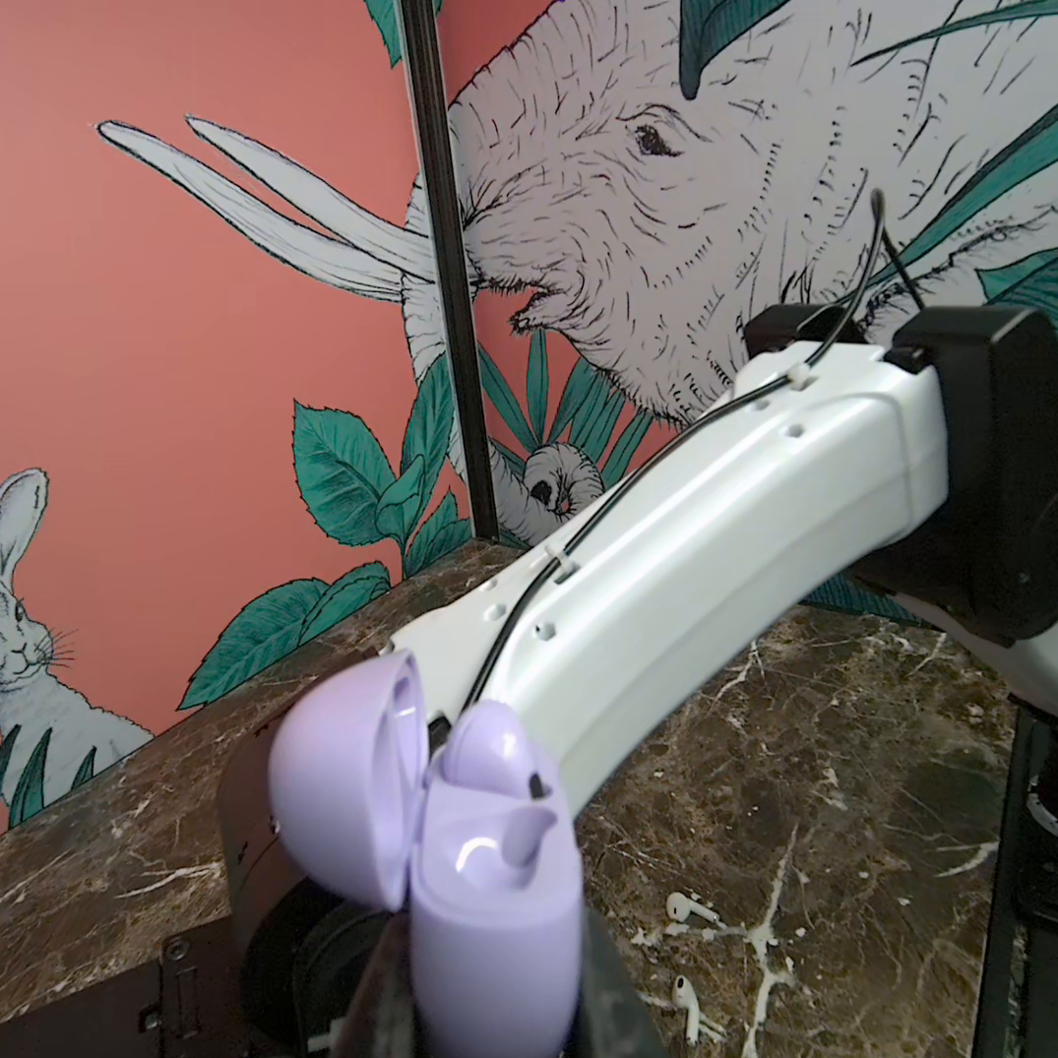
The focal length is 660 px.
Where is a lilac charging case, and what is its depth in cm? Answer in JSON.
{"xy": [508, 907], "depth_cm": 7.0}
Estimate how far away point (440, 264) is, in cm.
100.8
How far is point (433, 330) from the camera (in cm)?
102.5
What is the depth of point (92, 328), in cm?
65.5
